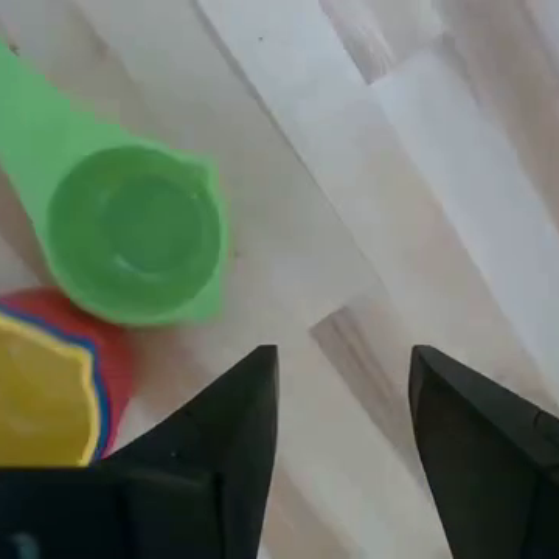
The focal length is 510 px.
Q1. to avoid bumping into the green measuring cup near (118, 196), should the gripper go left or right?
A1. Right

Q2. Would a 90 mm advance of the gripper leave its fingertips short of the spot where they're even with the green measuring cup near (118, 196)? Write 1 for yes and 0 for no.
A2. 1

